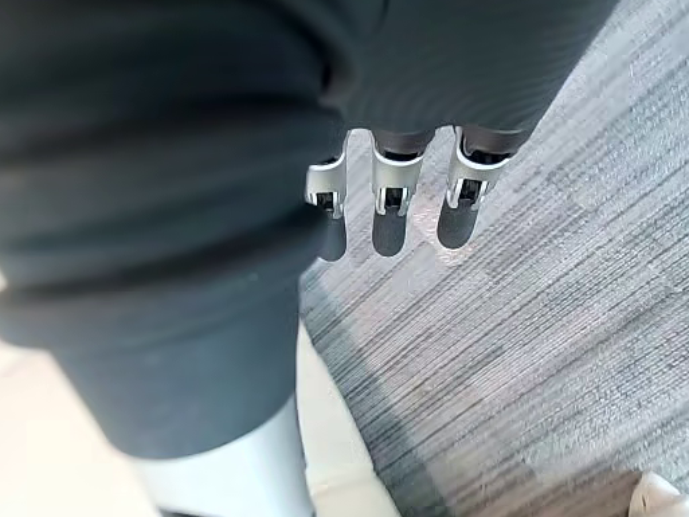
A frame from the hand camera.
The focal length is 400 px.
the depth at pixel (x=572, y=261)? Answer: 45.4 cm.
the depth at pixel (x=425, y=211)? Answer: 58.1 cm.
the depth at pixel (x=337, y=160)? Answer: 14.3 cm.
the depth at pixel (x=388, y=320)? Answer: 57.1 cm.
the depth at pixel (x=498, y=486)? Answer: 43.8 cm.
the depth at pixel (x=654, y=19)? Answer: 46.3 cm.
